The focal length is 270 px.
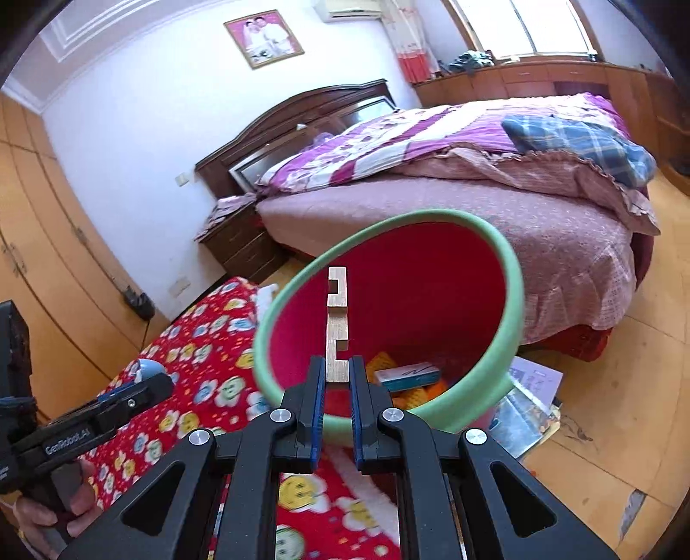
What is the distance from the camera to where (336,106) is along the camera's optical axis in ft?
6.685

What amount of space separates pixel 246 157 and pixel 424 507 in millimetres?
2216

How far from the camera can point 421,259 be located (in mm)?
302

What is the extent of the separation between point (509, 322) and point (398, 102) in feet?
10.407

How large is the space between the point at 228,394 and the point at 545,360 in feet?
2.251

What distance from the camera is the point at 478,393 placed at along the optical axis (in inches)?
5.35

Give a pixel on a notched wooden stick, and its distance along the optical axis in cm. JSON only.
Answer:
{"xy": [337, 319], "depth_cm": 13.6}

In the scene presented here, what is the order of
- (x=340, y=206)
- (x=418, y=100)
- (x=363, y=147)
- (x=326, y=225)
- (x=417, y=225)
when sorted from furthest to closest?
(x=418, y=100), (x=363, y=147), (x=326, y=225), (x=340, y=206), (x=417, y=225)

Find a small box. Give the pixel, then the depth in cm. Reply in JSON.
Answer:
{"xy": [408, 375], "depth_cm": 35.7}

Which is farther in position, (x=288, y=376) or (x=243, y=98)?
(x=243, y=98)

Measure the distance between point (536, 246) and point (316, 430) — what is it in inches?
18.75

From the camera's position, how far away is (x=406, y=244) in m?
0.302

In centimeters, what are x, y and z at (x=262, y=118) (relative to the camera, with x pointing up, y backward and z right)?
(142.8, -174.7, -62.1)

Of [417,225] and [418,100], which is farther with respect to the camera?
[418,100]

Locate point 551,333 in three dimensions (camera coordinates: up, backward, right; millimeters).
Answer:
(-79, -415, 435)

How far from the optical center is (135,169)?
54.61 inches

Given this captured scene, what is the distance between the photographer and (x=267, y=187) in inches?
66.14

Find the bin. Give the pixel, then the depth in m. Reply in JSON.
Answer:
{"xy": [431, 216], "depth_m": 0.265}

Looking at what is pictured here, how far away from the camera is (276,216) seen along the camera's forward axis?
4.651 ft

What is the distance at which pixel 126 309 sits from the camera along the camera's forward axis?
123.0 cm
